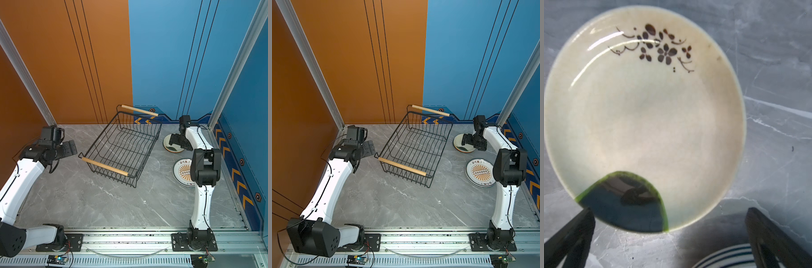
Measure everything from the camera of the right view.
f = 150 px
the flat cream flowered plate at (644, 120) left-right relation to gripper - Left
